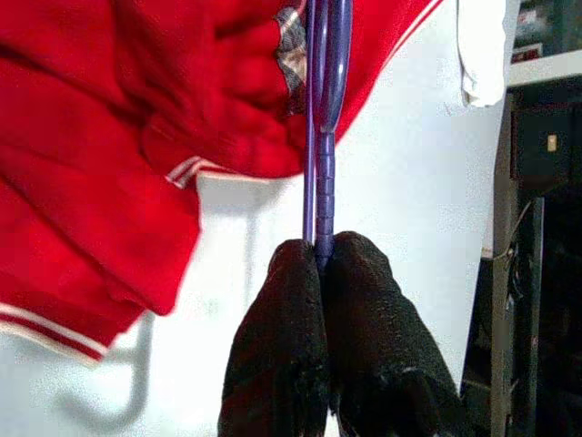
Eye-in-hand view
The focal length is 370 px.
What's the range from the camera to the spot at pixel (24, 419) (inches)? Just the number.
5.5

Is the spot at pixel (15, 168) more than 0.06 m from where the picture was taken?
Yep

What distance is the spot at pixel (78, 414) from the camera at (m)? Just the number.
0.156

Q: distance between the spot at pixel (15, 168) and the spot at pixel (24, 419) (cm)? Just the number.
9.7

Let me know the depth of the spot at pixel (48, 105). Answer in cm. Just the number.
11.5

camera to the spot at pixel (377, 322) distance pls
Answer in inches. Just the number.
2.6

